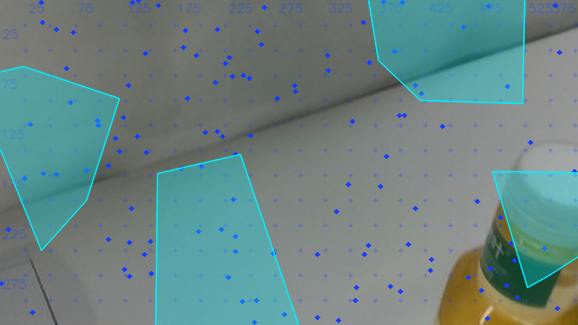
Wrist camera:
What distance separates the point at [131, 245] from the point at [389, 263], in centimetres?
~17.4 centimeters
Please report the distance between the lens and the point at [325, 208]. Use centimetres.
~52.0 centimeters
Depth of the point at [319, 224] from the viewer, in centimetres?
~51.0 centimeters
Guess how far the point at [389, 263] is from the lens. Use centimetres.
~48.8 centimeters
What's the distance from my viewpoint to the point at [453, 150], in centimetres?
~55.3 centimeters
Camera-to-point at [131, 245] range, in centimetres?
~49.5 centimeters
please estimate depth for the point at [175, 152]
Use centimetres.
~54.9 centimeters
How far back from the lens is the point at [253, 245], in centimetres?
~49.8 centimeters
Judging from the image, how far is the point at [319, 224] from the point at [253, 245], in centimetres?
~4.8 centimeters
